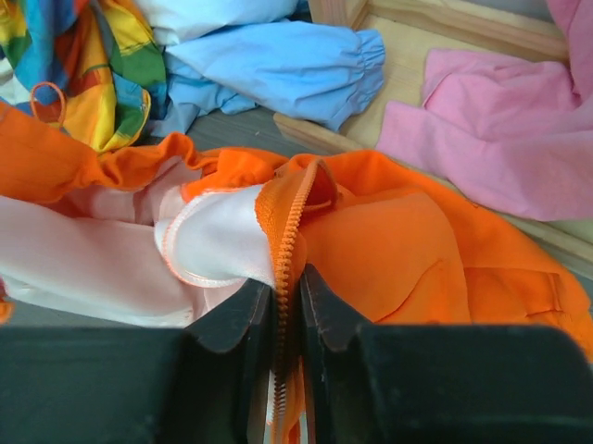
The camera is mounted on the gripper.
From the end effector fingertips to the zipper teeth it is 1.3 in.
